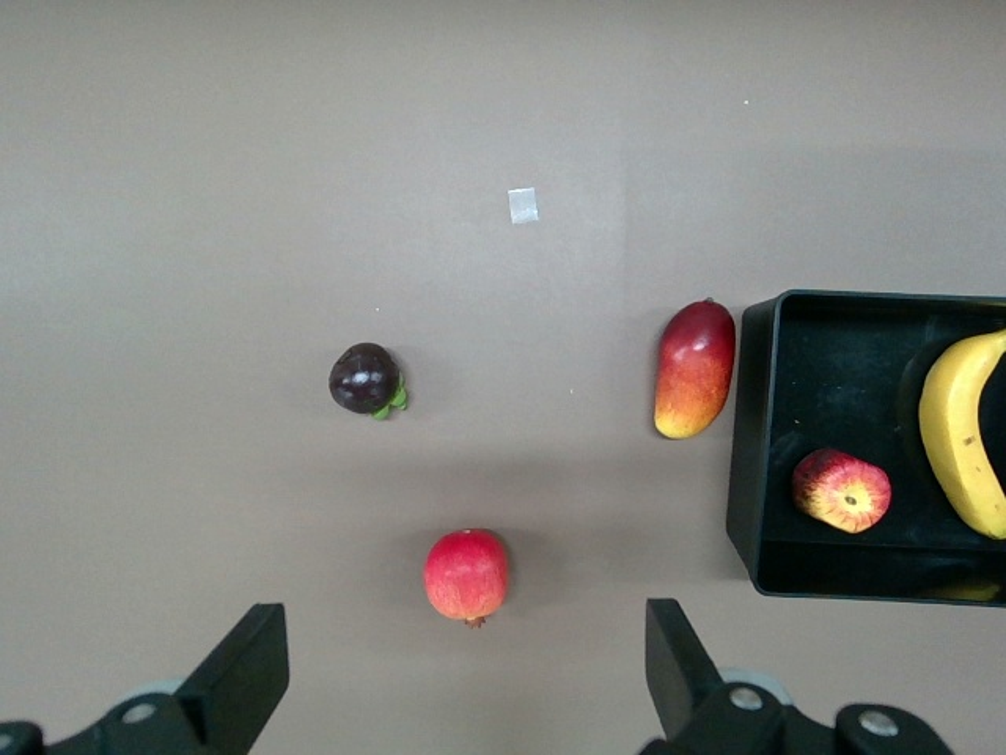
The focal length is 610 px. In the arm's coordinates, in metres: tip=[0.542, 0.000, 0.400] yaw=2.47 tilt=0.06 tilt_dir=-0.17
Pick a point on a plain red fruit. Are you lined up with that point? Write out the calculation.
Plain red fruit: at (466, 574)
Spot straight below the gripper: (519, 400)
Error right in the image ≈ -0.046 m
Error up in the image ≈ -0.140 m
Image right, in the arm's axes = (cos(yaw), sin(yaw)) = (cos(2.47), sin(2.47)) = (-0.783, 0.622)
Image up, in the arm's axes = (-sin(yaw), cos(yaw)) = (-0.622, -0.783)
Move = error right · image right + error up · image up = -0.046 · (-0.783, 0.622) + (-0.140) · (-0.622, -0.783) = (0.123, 0.081) m
Goal = tip + move = (0.542, 0.000) + (0.123, 0.081) = (0.665, 0.081) m
Distance to move = √(0.123² + 0.081²) = 0.147 m
Lined up (within 0.02 m)? 0.147 ≥ 0.02, so no
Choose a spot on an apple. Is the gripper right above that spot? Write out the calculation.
Apple: at (840, 488)
Spot straight below the gripper: (519, 400)
Error right in the image ≈ 0.266 m
Error up in the image ≈ -0.067 m
Image right, in the arm's axes = (cos(yaw), sin(yaw)) = (cos(2.47), sin(2.47)) = (-0.783, 0.622)
Image up, in the arm's axes = (-sin(yaw), cos(yaw)) = (-0.622, -0.783)
Move = error right · image right + error up · image up = 0.266 · (-0.783, 0.622) + (-0.067) · (-0.622, -0.783) = (-0.167, 0.218) m
Goal = tip + move = (0.542, 0.000) + (-0.167, 0.218) = (0.375, 0.218) m
Distance to move = √((-0.167)² + 0.218²) = 0.275 m
Lined up (within 0.02 m)? 0.275 ≥ 0.02, so no
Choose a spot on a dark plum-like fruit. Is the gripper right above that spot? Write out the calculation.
Dark plum-like fruit: at (365, 381)
Spot straight below the gripper: (519, 400)
Error right in the image ≈ -0.129 m
Error up in the image ≈ 0.025 m
Image right, in the arm's axes = (cos(yaw), sin(yaw)) = (cos(2.47), sin(2.47)) = (-0.783, 0.622)
Image up, in the arm's axes = (-sin(yaw), cos(yaw)) = (-0.622, -0.783)
Move = error right · image right + error up · image up = -0.129 · (-0.783, 0.622) + 0.025 · (-0.622, -0.783) = (0.085, -0.100) m
Goal = tip + move = (0.542, 0.000) + (0.085, -0.100) = (0.627, -0.100) m
Distance to move = √(0.085² + (-0.100)²) = 0.131 m
Lined up (within 0.02 m)? 0.131 ≥ 0.02, so no
